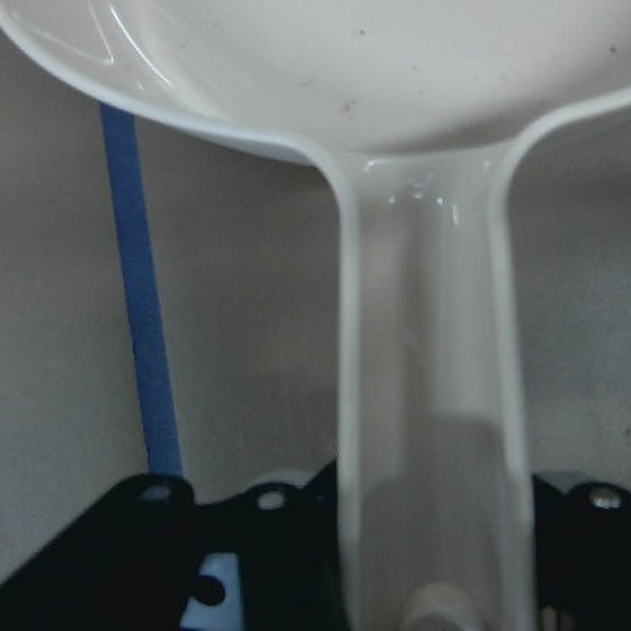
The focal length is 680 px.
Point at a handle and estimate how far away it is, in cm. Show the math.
Position in the image: (434, 473)
Endpoints: (340, 394), (520, 388)
Span in the image = √((520 - 340)² + (394 - 388)²) = 180 px
Actual span ≈ 3.5 cm
Depth = focal length · actual span / span in the image = 680 · 3.5 / 180 = 13.2 cm
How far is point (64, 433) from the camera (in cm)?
20.0
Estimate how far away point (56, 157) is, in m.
0.21
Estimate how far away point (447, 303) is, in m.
0.14
